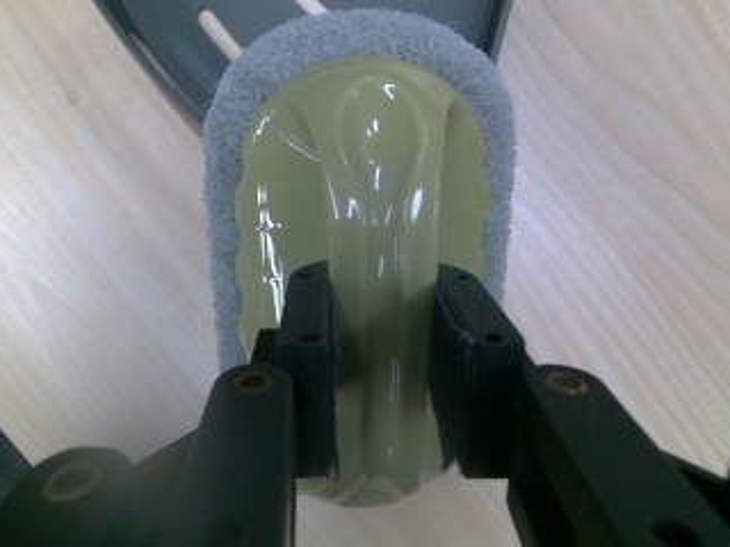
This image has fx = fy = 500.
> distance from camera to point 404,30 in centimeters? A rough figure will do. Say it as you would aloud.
eleven centimetres
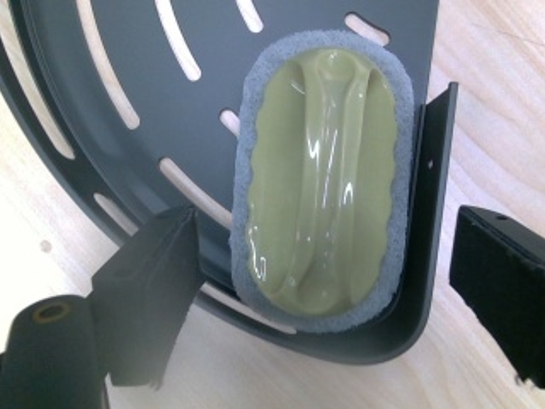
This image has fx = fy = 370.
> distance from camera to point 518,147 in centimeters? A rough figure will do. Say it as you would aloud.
eighteen centimetres
